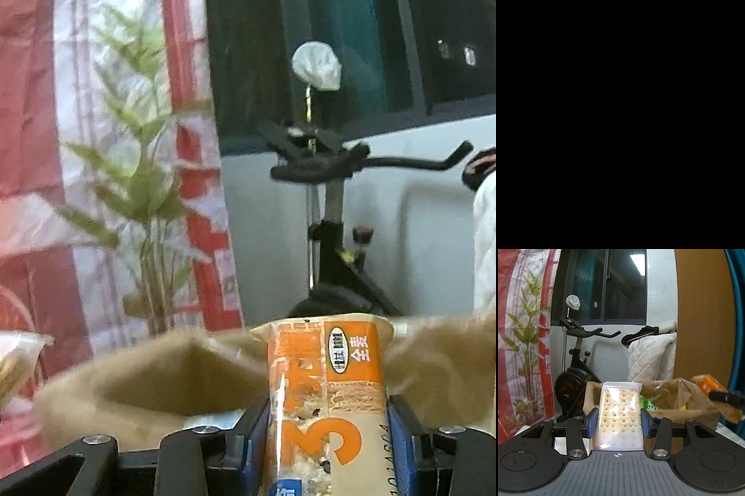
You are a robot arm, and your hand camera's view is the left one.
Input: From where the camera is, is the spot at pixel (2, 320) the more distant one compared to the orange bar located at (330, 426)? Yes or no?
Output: yes
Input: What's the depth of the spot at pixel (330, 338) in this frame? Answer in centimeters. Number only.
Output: 13.5
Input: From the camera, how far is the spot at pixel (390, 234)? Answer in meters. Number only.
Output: 1.487
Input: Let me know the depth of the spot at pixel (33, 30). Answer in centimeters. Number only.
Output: 95.3
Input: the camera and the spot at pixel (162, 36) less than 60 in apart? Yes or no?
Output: yes
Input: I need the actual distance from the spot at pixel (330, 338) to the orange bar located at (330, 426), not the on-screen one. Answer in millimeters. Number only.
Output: 30
